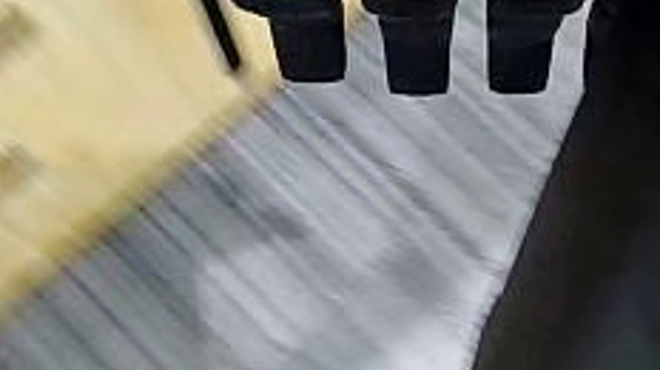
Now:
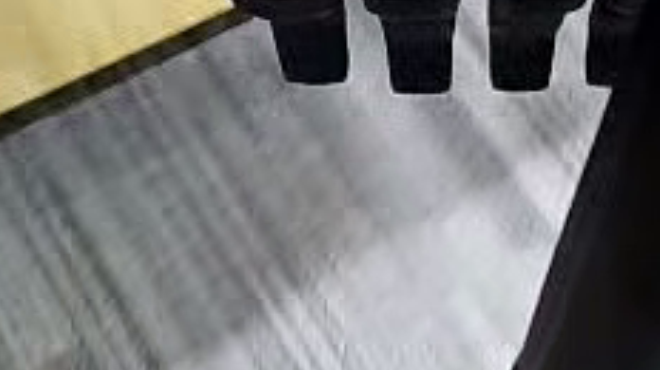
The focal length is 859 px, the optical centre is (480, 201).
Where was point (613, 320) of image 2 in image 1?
on the gripper
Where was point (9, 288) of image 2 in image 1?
[298, 236]
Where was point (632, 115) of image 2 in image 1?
on the gripper
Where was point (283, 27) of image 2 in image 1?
on the gripper
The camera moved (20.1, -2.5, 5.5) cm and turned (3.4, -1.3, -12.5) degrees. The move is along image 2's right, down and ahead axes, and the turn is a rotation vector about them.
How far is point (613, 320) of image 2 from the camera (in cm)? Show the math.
Same point in image 1: it moves with the camera, so can't triangulate
Estimated depth ≈ 5.7 cm
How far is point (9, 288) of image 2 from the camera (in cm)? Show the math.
Same point in image 1: (298, 236)
Lens distortion: small
Corrected for the turn = (298, 236) rotated by (-3.4, 1.3, 12.5) degrees = (309, 248)
Parallax in x = 309 - 9 = 300 px
Pixels from centre = 309 - 480 = -171 px
Depth = (focal length * move right - pixels from centre * move ahead) / parallax = (859 * 20.1 - (-171) * 5.5) / 300 = (17265.9 - (-940.5)) / 300 = 18206.4 / 300 = 60.7 cm
